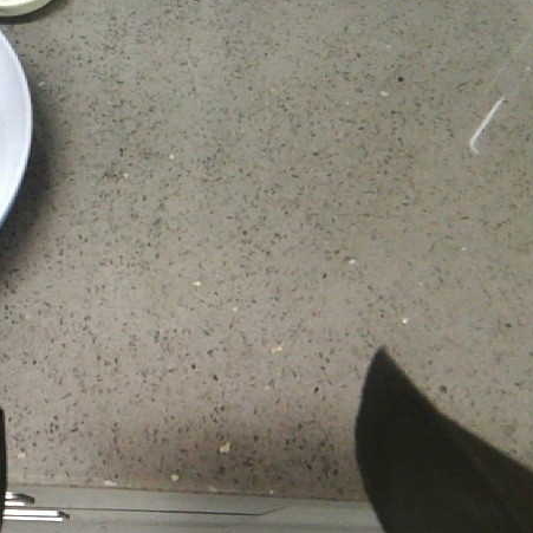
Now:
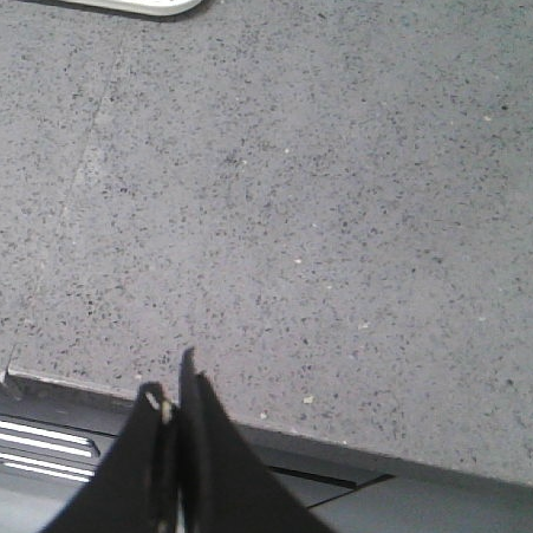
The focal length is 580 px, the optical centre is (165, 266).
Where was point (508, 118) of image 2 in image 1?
[406, 90]
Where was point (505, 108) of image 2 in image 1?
[401, 79]
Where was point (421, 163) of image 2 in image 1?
[319, 152]
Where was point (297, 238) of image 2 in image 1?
[193, 256]
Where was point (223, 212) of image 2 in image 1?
[107, 237]
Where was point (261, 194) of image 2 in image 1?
[148, 210]
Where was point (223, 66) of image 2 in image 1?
[90, 67]
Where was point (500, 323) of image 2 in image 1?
[425, 322]
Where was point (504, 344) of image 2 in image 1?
[431, 346]
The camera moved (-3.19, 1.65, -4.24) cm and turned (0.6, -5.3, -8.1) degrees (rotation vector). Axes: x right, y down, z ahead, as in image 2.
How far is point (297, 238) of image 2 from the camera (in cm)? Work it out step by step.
Match in image 1: (193, 256)
Lens distortion: small
Corrected for the turn = (193, 256) rotated by (-0.6, 5.3, 8.1) degrees = (248, 270)
Shift in x = 248 - 297 = -49 px
Pixels from centre = 248 - 165 = 83 px
Depth = (focal length · move right - pixels from centre · move ahead) / shift = (580 · (-3.19) - 83 · (-4.24)) / (-49) = (-1850.2 - (-351.92)) / (-49) = -1498.28 / (-49) = 30.6 cm
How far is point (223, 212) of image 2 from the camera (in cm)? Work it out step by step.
Match in image 1: (107, 237)
Lens distortion: small
Corrected for the turn = (107, 237) rotated by (-0.6, 5.3, 8.1) degrees = (165, 239)
Shift in x = 165 - 223 = -58 px
Pixels from centre = 165 - 165 = 0 px
Depth = (focal length · move right - pixels from centre · move ahead) / shift = (580 · (-3.19) - 0 · (-4.24)) / (-58) = (-1850.2 - 0) / (-58) = -1850.2 / (-58) = 31.9 cm
